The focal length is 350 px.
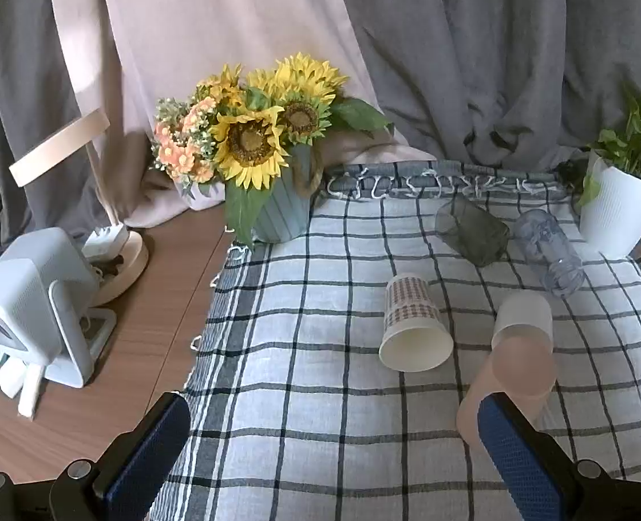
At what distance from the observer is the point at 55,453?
313 millimetres

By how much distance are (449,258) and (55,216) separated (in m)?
0.869

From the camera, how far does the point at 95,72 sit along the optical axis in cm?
47.4

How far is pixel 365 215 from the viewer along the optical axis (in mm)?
592

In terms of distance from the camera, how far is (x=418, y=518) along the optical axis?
237mm

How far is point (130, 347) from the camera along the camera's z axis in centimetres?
44.1

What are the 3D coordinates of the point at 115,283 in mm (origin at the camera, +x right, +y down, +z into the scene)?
(-344, 30, 519)

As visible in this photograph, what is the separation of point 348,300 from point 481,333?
173 mm

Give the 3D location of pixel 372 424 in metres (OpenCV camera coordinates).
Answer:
(0.051, 0.160, 0.317)

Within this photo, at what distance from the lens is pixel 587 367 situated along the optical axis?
12.24 inches

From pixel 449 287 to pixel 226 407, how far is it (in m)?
0.315

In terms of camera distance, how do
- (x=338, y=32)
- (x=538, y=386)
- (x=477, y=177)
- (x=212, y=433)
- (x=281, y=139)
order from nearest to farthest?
(x=538, y=386) < (x=212, y=433) < (x=281, y=139) < (x=338, y=32) < (x=477, y=177)

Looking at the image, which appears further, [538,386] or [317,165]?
[317,165]

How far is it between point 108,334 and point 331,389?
1.165 ft

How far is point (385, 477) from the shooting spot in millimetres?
273

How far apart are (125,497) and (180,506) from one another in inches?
11.51

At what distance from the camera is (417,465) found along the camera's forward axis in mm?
276

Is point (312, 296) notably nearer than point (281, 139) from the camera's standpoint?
No

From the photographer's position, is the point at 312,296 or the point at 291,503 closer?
the point at 291,503

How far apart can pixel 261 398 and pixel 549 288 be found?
38.7cm

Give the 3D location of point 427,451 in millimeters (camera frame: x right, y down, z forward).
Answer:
(100, 178, 285)

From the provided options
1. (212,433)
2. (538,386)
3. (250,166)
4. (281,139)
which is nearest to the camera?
(538,386)

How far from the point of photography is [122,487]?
59mm
